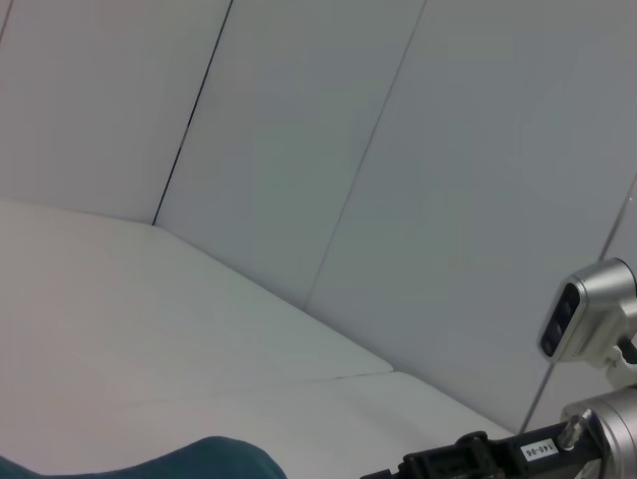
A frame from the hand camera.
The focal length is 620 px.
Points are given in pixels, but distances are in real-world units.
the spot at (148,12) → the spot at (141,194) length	0.330 meters.
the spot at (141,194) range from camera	1.188 meters.
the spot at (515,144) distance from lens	0.883 meters.
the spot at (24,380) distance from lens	0.472 meters.
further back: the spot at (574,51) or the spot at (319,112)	The spot at (319,112).
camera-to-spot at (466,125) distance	0.926 meters.
